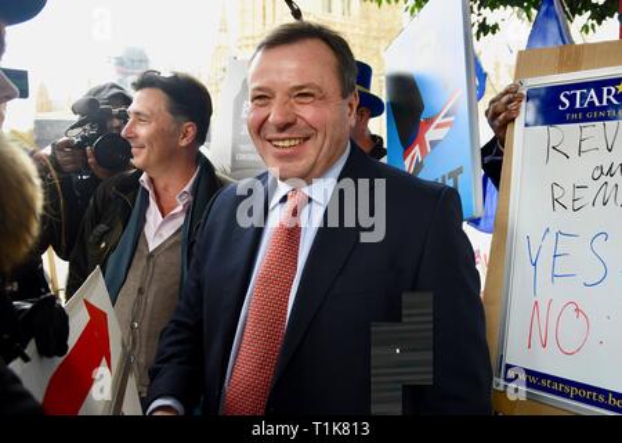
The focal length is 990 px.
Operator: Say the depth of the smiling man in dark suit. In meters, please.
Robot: about 2.07 meters
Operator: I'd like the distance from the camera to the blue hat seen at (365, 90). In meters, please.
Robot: about 3.21 meters
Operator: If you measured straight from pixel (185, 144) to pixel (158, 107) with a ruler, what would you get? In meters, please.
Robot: about 0.12 meters
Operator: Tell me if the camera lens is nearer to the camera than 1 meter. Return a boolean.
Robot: false
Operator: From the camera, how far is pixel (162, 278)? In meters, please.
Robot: about 2.48 meters
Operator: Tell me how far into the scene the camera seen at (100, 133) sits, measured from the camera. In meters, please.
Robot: about 2.62 meters
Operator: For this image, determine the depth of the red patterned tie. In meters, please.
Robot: about 2.08 meters
